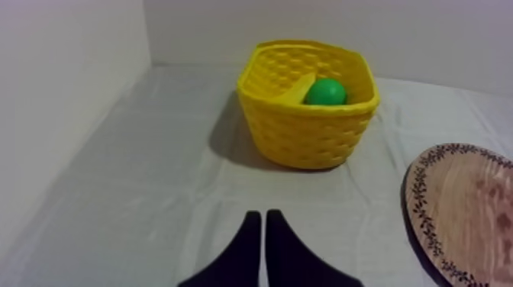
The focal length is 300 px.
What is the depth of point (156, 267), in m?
0.287
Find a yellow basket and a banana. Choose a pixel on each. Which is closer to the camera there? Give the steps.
Yellow basket: at (309, 137), depth ≈ 36.3 cm
Banana: at (300, 91), depth ≈ 52.0 cm
Compare the depths: 36.3 < 52.0
Closer to the camera: yellow basket
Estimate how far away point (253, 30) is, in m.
0.647
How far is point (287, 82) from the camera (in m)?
0.547
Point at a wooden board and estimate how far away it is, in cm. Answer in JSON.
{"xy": [466, 214], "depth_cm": 31.7}
